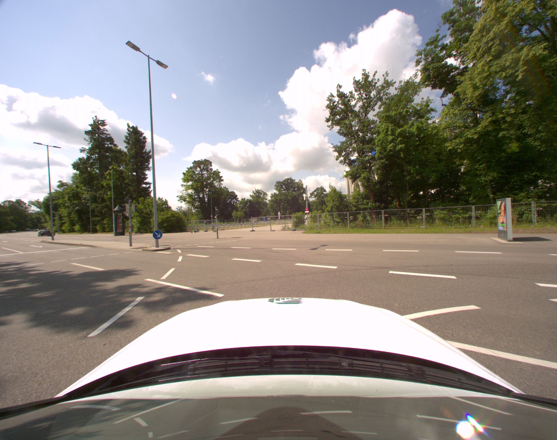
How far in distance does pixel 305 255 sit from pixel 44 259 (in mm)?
13335

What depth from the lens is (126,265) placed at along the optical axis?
832cm

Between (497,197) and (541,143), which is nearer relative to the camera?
(541,143)

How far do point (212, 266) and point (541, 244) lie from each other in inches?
612

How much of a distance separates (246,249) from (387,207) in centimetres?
2020

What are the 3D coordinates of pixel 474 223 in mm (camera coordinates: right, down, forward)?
(16428, 382, 17839)

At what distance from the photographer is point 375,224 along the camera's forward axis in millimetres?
22835

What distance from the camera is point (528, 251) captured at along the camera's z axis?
8.52 m

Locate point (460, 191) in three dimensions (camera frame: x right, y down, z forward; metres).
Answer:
(17.84, -2.71, 20.91)

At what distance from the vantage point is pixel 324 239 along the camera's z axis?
52.9ft

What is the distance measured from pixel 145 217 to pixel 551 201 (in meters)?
53.9

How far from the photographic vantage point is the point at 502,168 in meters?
18.7

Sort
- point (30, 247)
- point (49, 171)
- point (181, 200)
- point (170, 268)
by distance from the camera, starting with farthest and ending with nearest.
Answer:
1. point (181, 200)
2. point (49, 171)
3. point (30, 247)
4. point (170, 268)

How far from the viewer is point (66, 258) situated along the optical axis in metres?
10.8

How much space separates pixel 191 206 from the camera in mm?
70843

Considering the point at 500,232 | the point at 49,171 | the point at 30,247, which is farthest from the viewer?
the point at 49,171

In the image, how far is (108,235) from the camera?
43207 millimetres

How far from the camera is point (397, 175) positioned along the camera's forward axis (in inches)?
1080

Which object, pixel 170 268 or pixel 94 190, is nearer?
pixel 170 268

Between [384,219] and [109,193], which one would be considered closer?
[384,219]

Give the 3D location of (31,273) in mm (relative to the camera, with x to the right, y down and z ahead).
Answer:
(-8892, 1917, 7389)

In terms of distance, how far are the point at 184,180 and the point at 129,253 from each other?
56012 millimetres

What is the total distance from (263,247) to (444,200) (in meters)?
21.5
